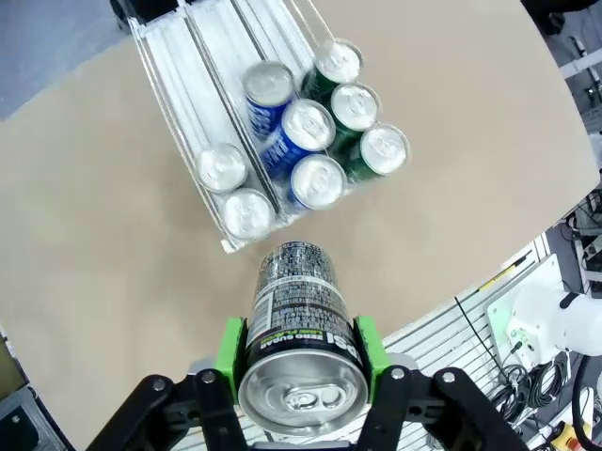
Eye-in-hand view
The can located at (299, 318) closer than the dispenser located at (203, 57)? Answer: Yes
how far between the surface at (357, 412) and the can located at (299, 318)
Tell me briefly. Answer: 43 millimetres or so.
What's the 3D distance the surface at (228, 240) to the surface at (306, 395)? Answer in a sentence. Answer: I'd say 344 millimetres.
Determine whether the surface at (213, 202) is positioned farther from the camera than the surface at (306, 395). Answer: Yes
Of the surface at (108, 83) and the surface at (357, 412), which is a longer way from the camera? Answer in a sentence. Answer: The surface at (108, 83) is more distant.
